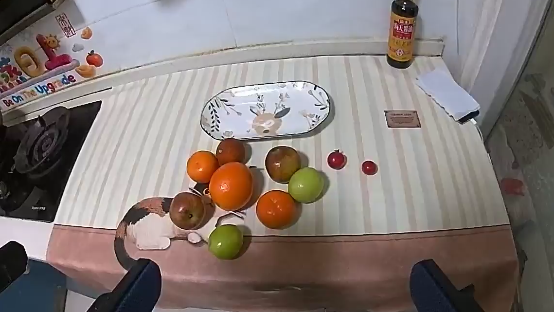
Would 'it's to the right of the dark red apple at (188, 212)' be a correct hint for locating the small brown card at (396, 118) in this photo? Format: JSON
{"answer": "yes"}

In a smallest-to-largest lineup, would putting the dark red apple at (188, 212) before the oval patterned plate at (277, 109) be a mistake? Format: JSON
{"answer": "no"}

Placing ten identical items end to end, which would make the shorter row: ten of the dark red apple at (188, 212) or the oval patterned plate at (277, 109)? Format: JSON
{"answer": "the dark red apple"}

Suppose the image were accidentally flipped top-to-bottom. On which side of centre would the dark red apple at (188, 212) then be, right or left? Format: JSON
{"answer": "left"}

